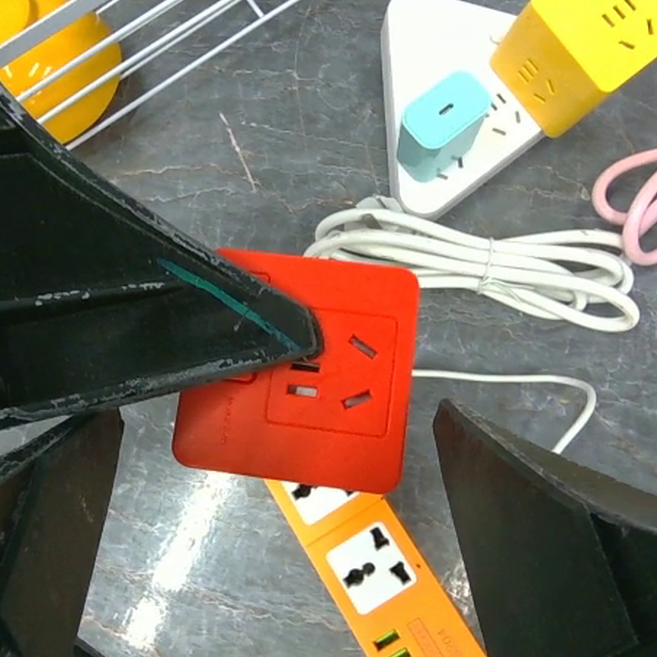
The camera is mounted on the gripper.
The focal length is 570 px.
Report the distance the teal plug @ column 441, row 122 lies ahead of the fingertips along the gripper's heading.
7.0 inches.
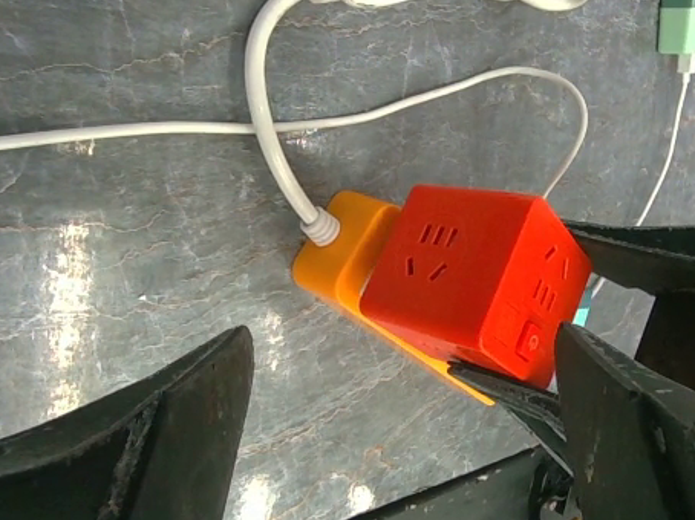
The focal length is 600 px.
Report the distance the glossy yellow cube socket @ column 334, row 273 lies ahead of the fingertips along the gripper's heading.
2.9 inches.
